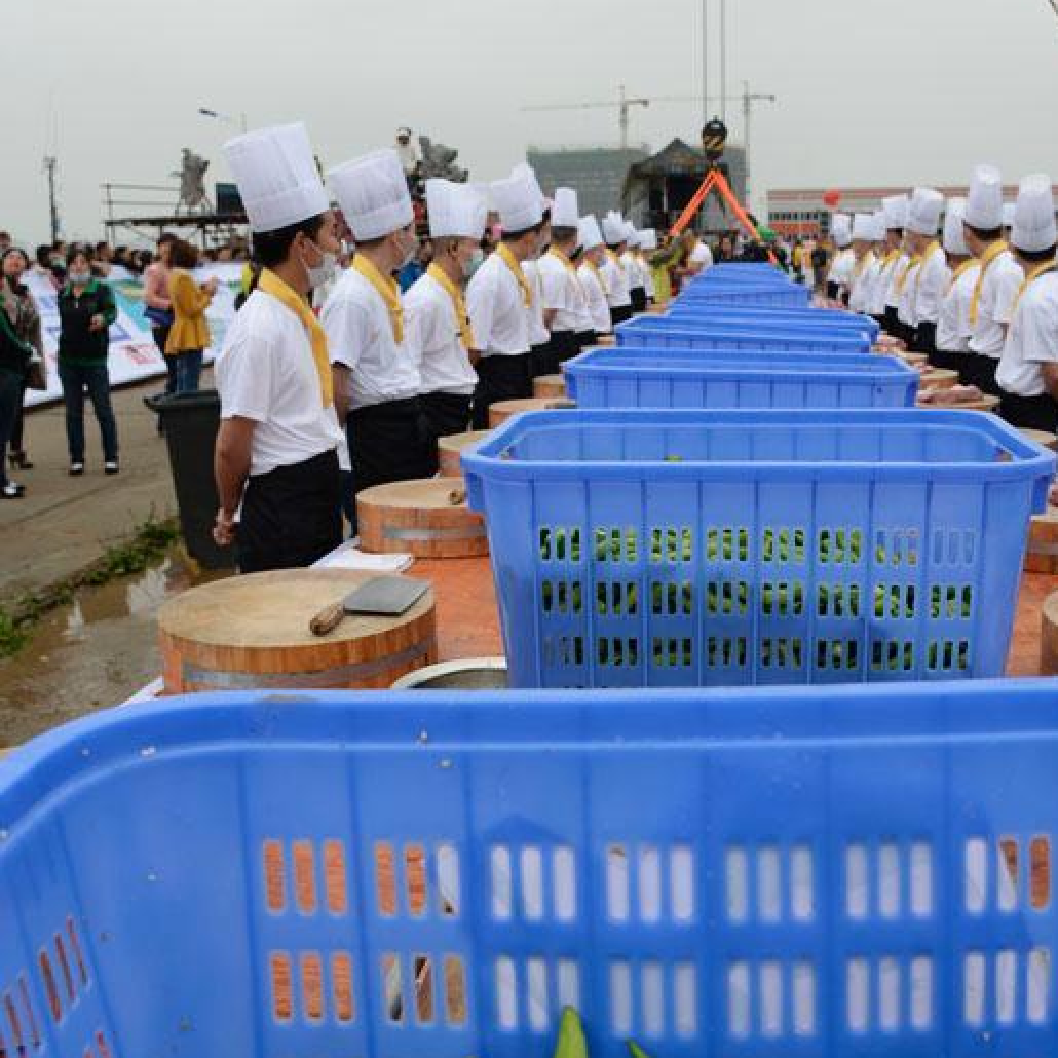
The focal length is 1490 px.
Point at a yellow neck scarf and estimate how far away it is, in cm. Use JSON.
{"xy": [309, 325], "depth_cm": 390.6}
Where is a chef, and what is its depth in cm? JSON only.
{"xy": [280, 366], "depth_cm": 380.8}
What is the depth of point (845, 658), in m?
2.600
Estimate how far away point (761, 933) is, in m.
1.908
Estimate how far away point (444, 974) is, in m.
1.923
